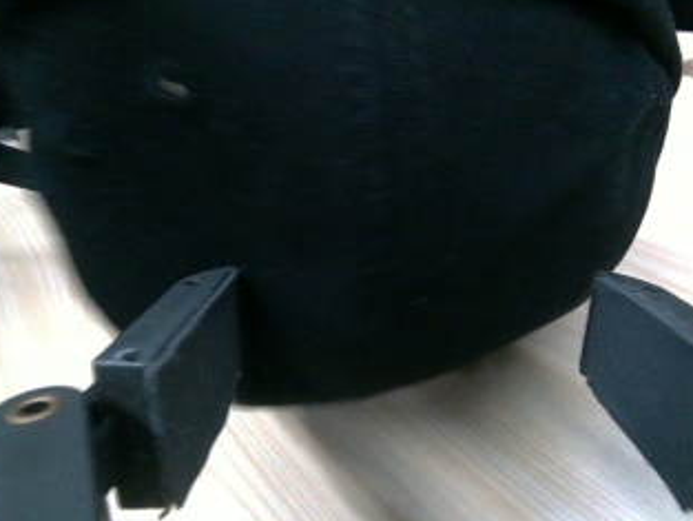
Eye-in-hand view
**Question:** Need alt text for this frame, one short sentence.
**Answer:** Dark cloth item between gripper fingers over a light wood-grain surface.

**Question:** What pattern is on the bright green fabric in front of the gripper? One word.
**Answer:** It's black, not green, and looks plain.

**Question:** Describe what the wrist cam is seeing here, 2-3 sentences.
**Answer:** A large dark fabric item, which looks like a cap, fills most of the view above a pale surface with wood-like grain. Dark gripper fingers come in from the lower left and the right edge. The image is a bit blurry.

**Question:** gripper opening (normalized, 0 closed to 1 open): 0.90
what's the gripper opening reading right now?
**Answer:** 0.90, normalized

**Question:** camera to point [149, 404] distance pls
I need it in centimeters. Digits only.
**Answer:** 6.3

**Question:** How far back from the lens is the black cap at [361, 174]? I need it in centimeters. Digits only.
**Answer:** 10.2

